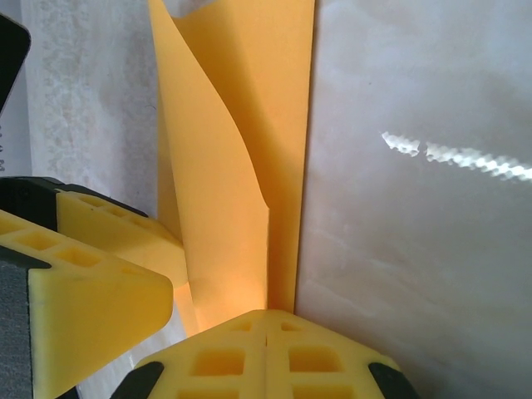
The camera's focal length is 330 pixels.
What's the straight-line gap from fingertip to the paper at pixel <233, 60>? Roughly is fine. About 8 cm.
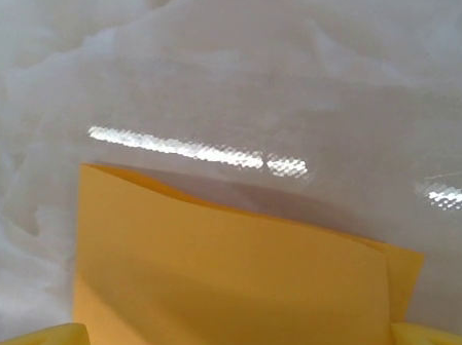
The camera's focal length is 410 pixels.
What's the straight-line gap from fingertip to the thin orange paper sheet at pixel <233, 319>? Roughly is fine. About 1 cm.
